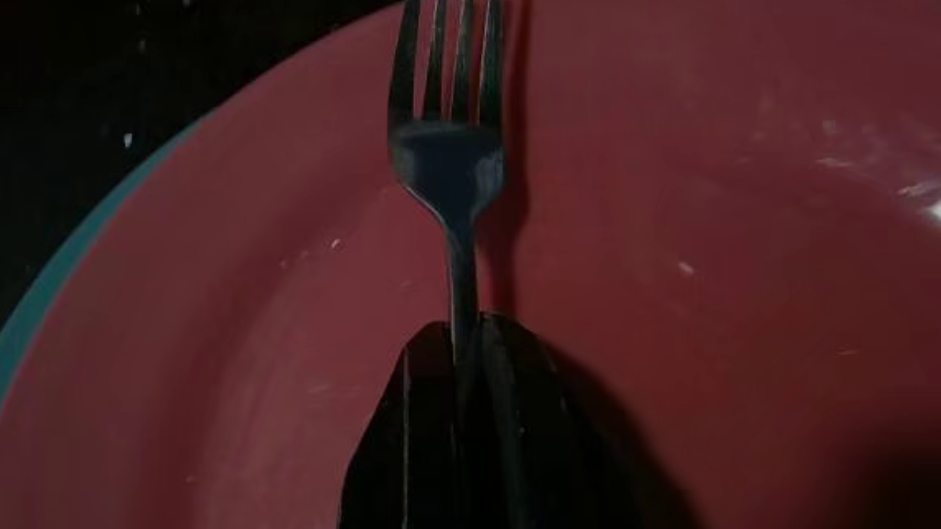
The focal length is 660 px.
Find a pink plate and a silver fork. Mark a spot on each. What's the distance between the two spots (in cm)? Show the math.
Pink plate: at (716, 220), depth ≈ 12.2 cm
Silver fork: at (449, 157), depth ≈ 11.7 cm
Gap across the image ≈ 5.1 cm
Depth gap = 12.2 − 11.7 = 0.5 cm
Total distance = √(gap across the image² + depth gap²) = √(5.1² + 0.5²) = 5.1 cm
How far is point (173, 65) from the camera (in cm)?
20.7
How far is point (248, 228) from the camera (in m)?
0.13
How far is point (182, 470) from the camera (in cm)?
10.9
